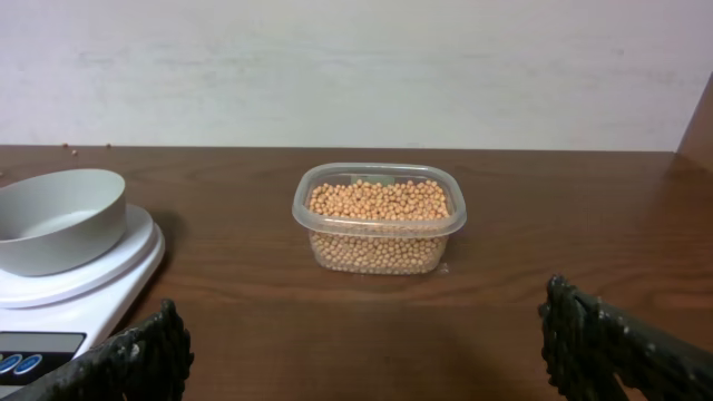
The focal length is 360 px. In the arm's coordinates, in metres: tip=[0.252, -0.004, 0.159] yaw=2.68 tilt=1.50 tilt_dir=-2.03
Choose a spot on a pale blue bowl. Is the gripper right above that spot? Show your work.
Pale blue bowl: at (58, 218)
Spot straight below the gripper: below the picture
Offset right in the picture ~ -0.293 m
Offset up in the picture ~ 0.233 m
Picture right, in the arm's axes = (cos(yaw), sin(yaw)) = (cos(2.68), sin(2.68)) = (-0.895, 0.445)
Picture up, in the arm's axes = (-sin(yaw), cos(yaw)) = (-0.445, -0.895)
Move = offset right * picture right + offset up * picture up = -0.293 * (-0.895, 0.445) + 0.233 * (-0.445, -0.895) = (0.159, -0.339) m
Goal = tip + move = (0.252, -0.004) + (0.159, -0.339) = (0.411, -0.343) m
Length of the move = sqrt(0.159**2 + (-0.339)**2) = 0.374 m
Lined up (within 0.02 m)? 0.374 >= 0.02, so no
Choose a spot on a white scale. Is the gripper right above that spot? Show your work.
White scale: at (67, 292)
Spot straight below the gripper: below the picture
Offset right in the picture ~ -0.228 m
Offset up in the picture ~ 0.147 m
Picture right, in the arm's axes = (cos(yaw), sin(yaw)) = (cos(2.68), sin(2.68)) = (-0.895, 0.445)
Picture up, in the arm's axes = (-sin(yaw), cos(yaw)) = (-0.445, -0.895)
Move = offset right * picture right + offset up * picture up = -0.228 * (-0.895, 0.445) + 0.147 * (-0.445, -0.895) = (0.139, -0.233) m
Goal = tip + move = (0.252, -0.004) + (0.139, -0.233) = (0.391, -0.237) m
Length of the move = sqrt(0.139**2 + (-0.233)**2) = 0.271 m
Lined up (within 0.02 m)? 0.271 >= 0.02, so no
